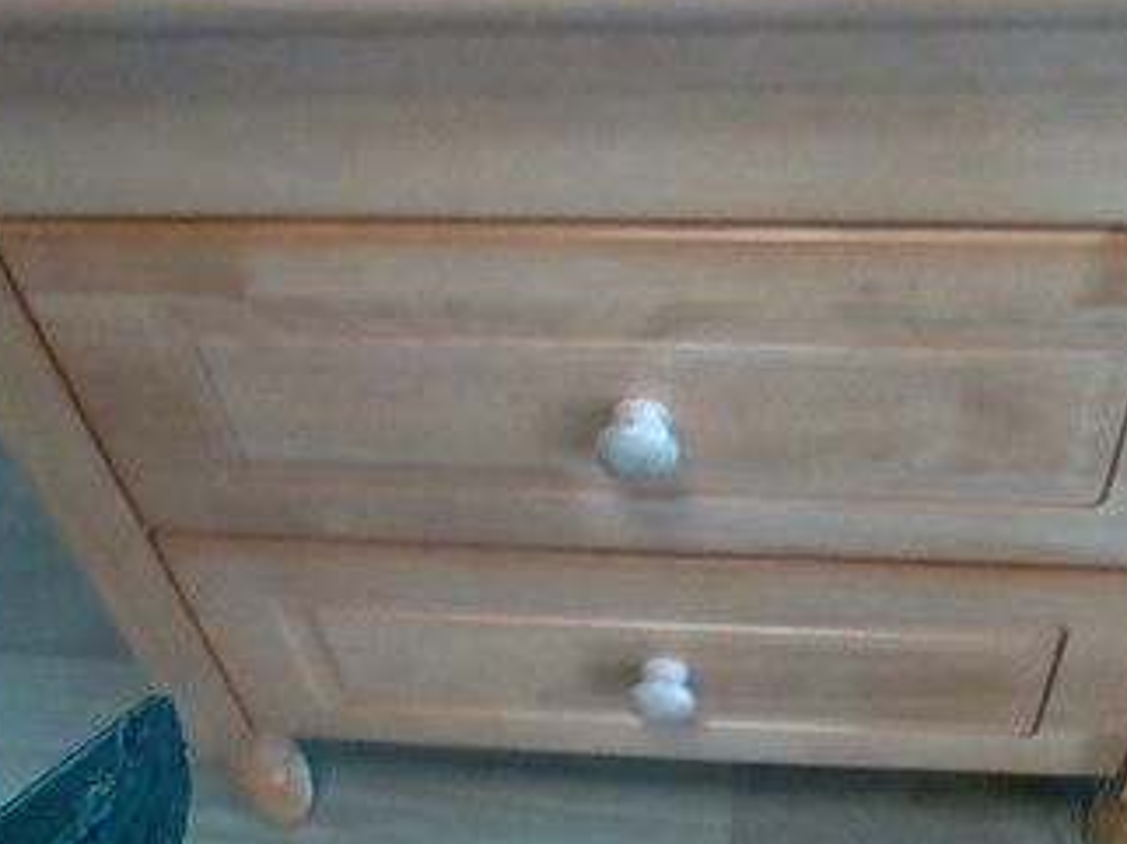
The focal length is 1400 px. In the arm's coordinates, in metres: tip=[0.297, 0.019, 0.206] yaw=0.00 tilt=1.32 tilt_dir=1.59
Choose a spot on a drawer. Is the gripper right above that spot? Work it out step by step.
Drawer: pixel (414, 386)
Spot straight below the gripper: below the image
Error right in the image ≈ -0.095 m
Error up in the image ≈ 0.272 m
Image right, in the arm's axes = (cos(yaw), sin(yaw)) = (cos(0.00), sin(0.00)) = (1.000, 0.000)
Image up, in the arm's axes = (-sin(yaw), cos(yaw)) = (0.000, 1.000)
Move = error right × image right + error up × image up = -0.095 × (1.000, 0.000) + 0.272 × (0.000, 1.000) = (-0.095, 0.272) m
Goal = tip + move = (0.297, 0.019) + (-0.095, 0.272) = (0.202, 0.291) m
Distance to move = √((-0.095)² + 0.272²) = 0.288 m
Lined up (within 0.02 m)? 0.288 ≥ 0.02, so no
